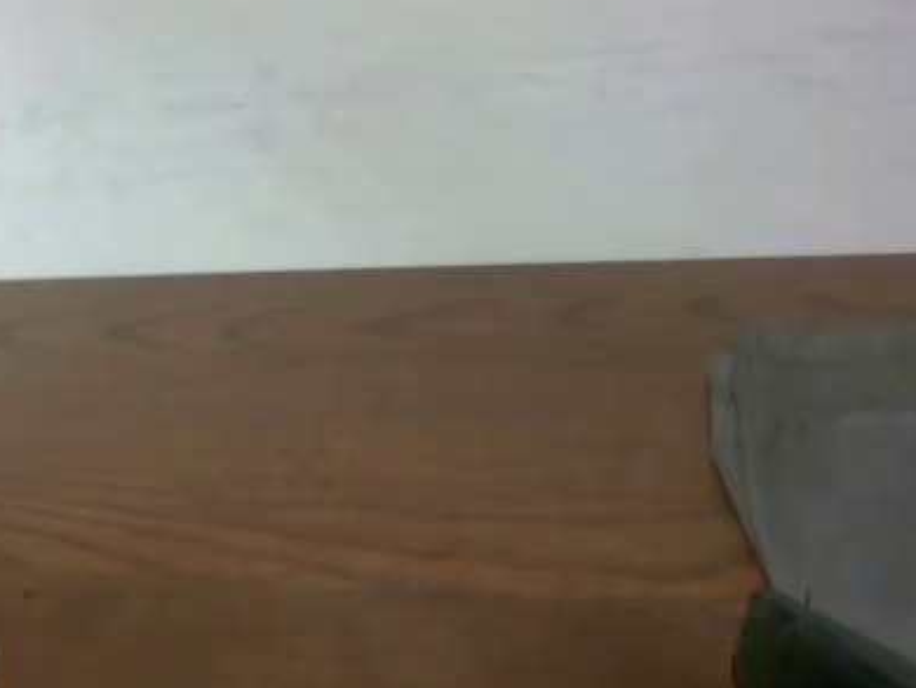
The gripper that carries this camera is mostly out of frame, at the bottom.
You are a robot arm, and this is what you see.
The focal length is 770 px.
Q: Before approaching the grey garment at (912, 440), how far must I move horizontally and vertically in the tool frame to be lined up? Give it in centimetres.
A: right by 26.5cm and down by 10.5cm
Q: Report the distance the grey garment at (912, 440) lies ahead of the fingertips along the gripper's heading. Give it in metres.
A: approx. 0.247m
